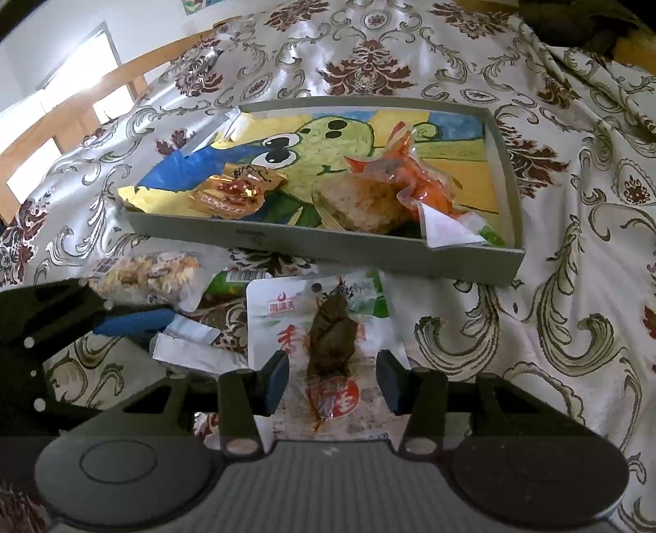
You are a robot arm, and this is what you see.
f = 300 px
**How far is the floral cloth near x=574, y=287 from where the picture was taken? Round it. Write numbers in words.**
Sixteen centimetres

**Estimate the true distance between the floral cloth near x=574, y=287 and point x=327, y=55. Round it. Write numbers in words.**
Fifty-six centimetres

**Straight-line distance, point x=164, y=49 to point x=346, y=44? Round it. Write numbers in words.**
Fifty-six centimetres

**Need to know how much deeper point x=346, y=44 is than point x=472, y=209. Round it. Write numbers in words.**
Twenty-three centimetres

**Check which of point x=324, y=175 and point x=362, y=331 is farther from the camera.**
Point x=324, y=175

